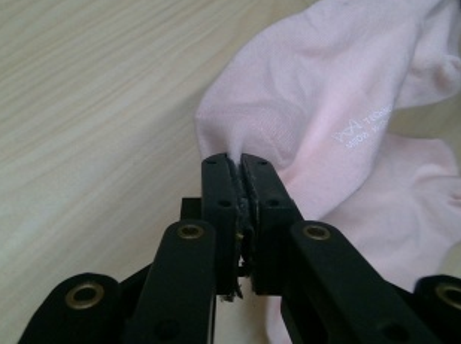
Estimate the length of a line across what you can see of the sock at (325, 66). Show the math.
Actual size ≈ 5.5 cm
Edge pixels: (281, 22), (385, 128)
Size in pixels = √((385 − 281)² + (128 − 22)²) = 148 px
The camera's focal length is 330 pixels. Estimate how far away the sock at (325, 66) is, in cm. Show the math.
Depth = focal length × actual size ÷ size in pixels = 330 × 5.5 ÷ 148 = 12.3 cm
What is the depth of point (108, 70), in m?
0.22
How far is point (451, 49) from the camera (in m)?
0.17
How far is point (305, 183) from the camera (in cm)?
11.1
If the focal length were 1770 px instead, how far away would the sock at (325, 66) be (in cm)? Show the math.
Depth = focal length × actual size ÷ size in pixels = 1770 × 5.5 ÷ 148 = 65.8 cm
